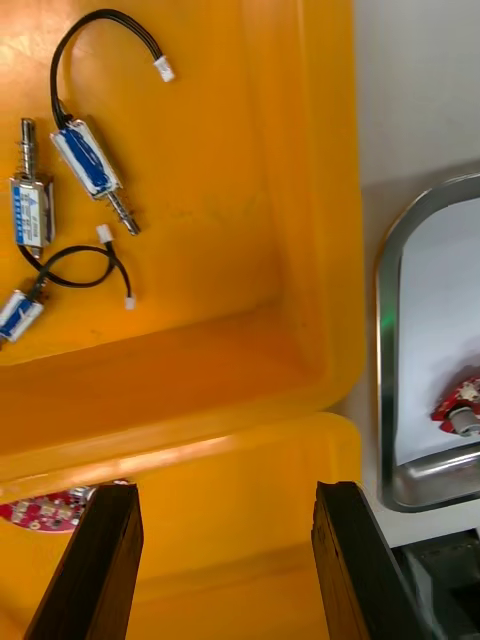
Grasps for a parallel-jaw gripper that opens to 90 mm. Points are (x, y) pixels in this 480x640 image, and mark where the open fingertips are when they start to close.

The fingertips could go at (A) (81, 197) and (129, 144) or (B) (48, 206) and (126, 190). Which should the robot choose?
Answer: A

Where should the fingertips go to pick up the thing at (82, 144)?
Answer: [[44, 151], [127, 137]]

